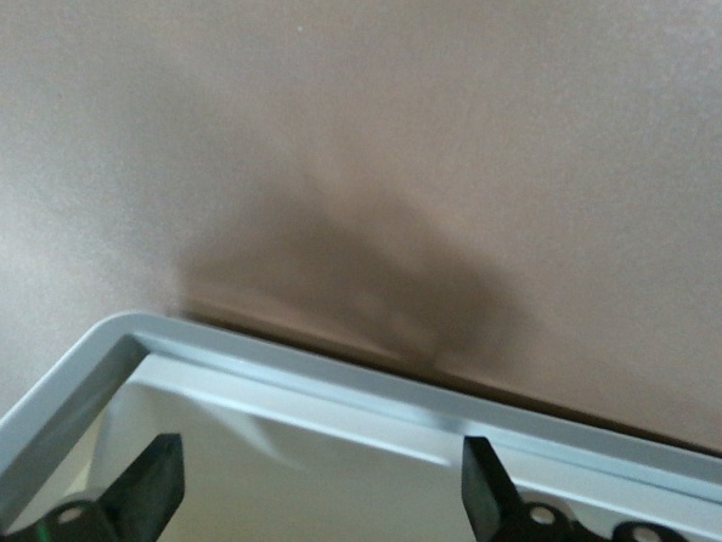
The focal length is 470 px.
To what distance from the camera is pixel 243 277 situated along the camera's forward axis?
0.166 meters

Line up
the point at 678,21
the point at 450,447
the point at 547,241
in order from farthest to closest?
the point at 450,447, the point at 547,241, the point at 678,21

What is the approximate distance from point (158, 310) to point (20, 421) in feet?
0.213

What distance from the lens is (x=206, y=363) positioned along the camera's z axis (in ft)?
0.539

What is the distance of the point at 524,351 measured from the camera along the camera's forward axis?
0.510 feet

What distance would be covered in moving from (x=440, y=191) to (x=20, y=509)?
0.141 m

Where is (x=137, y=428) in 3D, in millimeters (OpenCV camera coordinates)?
(-79, 56, 163)

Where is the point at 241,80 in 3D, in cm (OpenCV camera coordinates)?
(-3.2, -5.1, 12.6)

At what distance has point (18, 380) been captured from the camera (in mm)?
245

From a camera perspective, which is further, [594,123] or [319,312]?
[319,312]

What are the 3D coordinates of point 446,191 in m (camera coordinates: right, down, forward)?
(0.024, -0.022, 0.130)

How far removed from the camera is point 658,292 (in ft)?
0.435

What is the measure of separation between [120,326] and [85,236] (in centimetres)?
3.8

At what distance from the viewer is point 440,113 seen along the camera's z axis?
11.9cm

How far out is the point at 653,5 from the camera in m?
0.098

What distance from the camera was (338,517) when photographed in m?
0.181

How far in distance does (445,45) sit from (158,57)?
0.077 metres

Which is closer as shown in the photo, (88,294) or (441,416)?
(441,416)

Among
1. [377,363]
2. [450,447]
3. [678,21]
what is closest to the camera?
[678,21]

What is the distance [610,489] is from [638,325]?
0.182 ft

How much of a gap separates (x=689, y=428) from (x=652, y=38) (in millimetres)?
127

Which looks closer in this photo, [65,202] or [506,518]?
[506,518]

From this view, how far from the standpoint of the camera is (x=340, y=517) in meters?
0.181
